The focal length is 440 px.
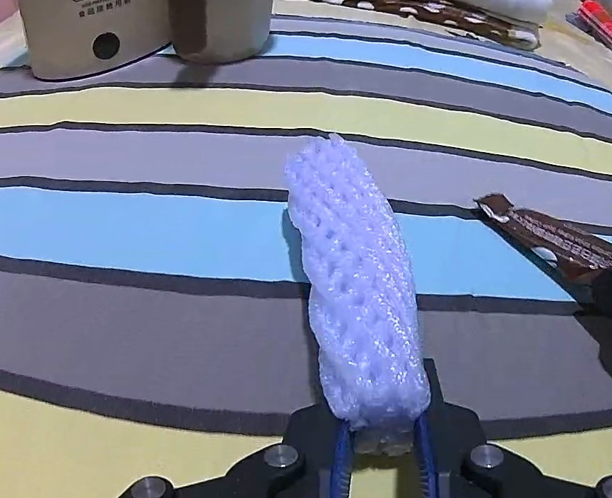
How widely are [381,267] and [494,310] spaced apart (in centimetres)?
6.2

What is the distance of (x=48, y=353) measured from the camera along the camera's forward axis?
0.133m

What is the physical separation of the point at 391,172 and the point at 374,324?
0.117 m

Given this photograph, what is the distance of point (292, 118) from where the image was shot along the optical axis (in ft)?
0.772

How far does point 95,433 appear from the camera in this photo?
0.382 ft

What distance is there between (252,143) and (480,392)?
159mm

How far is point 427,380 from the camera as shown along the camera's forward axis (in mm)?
96

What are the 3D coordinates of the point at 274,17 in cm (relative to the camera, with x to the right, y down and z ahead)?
(-3.7, -21.3, 36.3)

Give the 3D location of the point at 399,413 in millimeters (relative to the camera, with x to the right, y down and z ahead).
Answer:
(20, 36, 89)

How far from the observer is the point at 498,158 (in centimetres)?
22.2

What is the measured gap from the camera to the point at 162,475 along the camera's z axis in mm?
110

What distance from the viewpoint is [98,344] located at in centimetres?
13.8

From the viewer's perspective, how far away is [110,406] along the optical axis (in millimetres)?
123

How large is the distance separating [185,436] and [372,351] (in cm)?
6.5

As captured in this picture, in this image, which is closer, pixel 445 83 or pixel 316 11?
pixel 445 83

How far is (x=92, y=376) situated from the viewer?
0.130 m

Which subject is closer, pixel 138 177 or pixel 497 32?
pixel 138 177

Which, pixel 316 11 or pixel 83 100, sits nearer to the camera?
pixel 83 100

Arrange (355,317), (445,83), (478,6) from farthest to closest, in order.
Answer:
(478,6) > (445,83) > (355,317)

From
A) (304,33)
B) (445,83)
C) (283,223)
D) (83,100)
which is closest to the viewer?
(283,223)

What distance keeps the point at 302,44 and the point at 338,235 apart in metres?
0.239

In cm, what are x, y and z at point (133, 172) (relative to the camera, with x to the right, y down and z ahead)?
(-8.5, -3.7, 19.9)

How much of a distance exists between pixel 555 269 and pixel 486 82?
0.185 m
